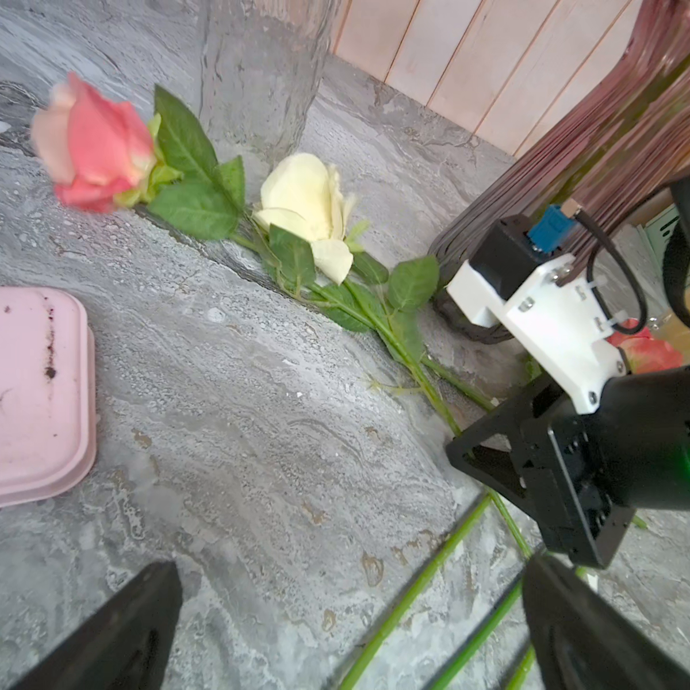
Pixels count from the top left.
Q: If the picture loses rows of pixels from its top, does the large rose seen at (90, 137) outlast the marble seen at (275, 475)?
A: no
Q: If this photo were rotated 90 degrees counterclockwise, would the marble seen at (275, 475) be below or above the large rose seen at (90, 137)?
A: above
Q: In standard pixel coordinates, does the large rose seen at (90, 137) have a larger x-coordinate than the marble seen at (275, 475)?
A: no
